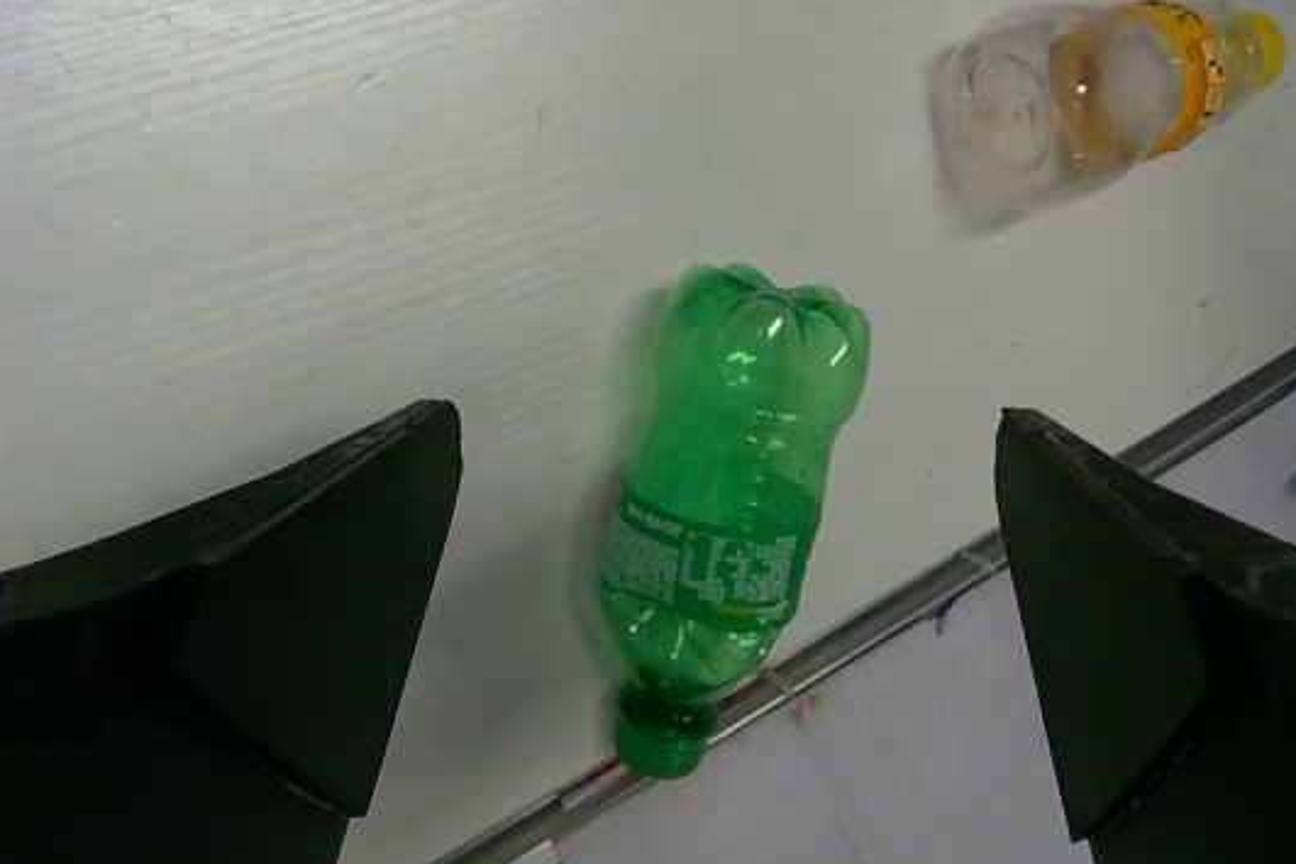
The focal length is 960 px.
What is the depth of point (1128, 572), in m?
0.094
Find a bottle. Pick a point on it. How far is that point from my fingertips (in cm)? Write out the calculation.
Where the fingertips would meet: at (723, 424), depth ≈ 14.9 cm
Bottle: at (762, 367), depth ≈ 25.9 cm
Forward = object depth - fingertip depth = 25.9 - 14.9 = 11.0 cm
Right of the fingertips ≈ 0.7 cm
Down from the fingertips ≈ -0.3 cm
Straight-line distance = √(forward² + right² + down²) = √(11.0² + 0.7² + (-0.3)²) = 11.0 cm
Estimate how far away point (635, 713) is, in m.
0.296
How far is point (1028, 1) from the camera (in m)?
0.357
